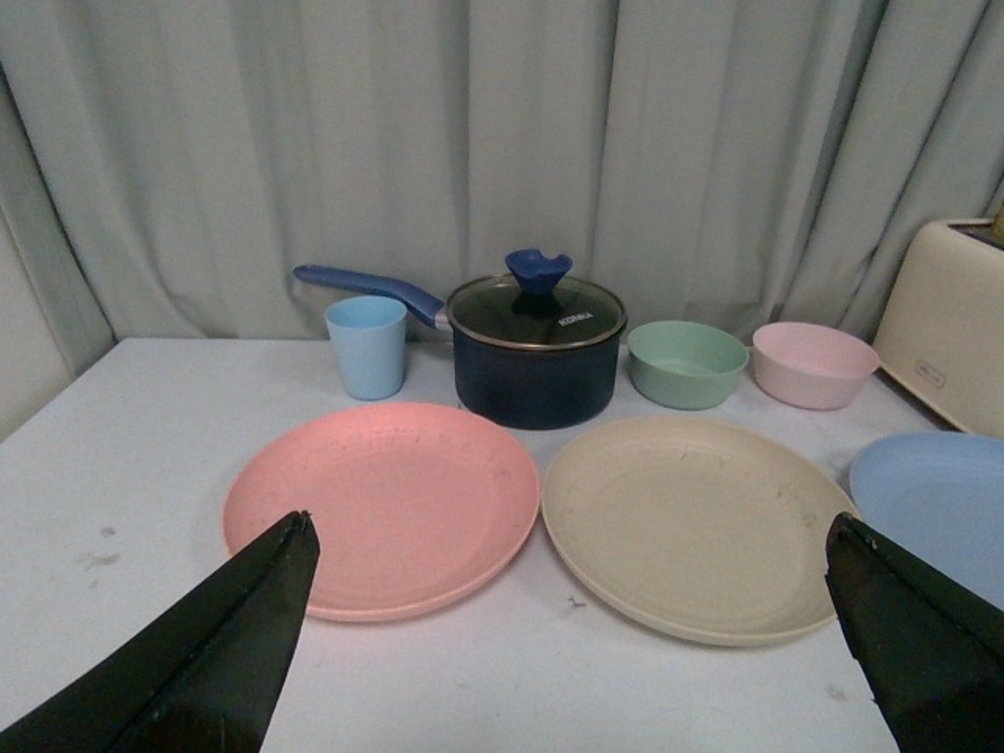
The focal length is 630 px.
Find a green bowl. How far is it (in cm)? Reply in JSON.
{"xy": [670, 352], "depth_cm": 68.1}
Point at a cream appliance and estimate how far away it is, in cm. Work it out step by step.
Position in the image: (938, 344)
Endpoints: (938, 221), (938, 413)
Apparent size = 413 − 221 = 192 px
Real size ≈ 18.6 cm
Depth = focal length × real size ÷ apparent size = 630 × 18.6 ÷ 192 = 61.0 cm
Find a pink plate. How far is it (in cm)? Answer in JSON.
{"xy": [419, 493], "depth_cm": 49.3}
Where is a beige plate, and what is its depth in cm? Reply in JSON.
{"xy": [692, 521], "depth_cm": 46.2}
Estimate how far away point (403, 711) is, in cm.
34.6
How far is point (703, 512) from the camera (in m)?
0.472
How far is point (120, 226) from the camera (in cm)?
61.4
